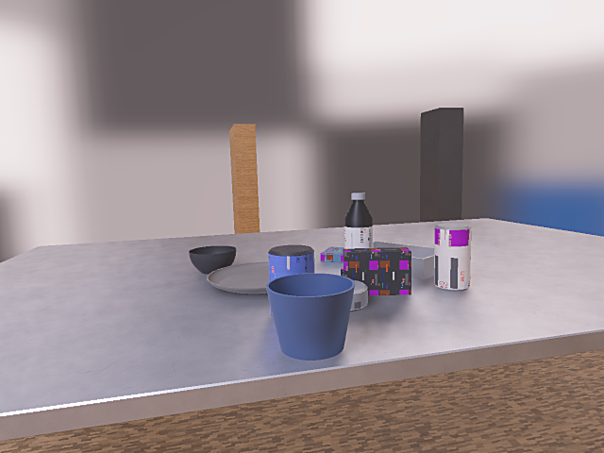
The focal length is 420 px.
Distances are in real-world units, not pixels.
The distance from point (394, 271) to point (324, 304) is 30.6 cm.
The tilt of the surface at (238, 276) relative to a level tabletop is 2 deg.
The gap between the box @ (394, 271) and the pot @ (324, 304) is 17.0 cm.
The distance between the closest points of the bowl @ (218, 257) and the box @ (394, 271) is 29.3 cm.
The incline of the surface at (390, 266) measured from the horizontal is 90 deg.
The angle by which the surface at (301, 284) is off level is 80 deg.
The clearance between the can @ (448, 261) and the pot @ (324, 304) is 28.7 cm.
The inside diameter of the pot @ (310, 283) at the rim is 11.0 cm.
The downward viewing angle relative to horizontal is 8 deg.
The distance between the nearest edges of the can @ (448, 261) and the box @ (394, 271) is 5.5 cm.
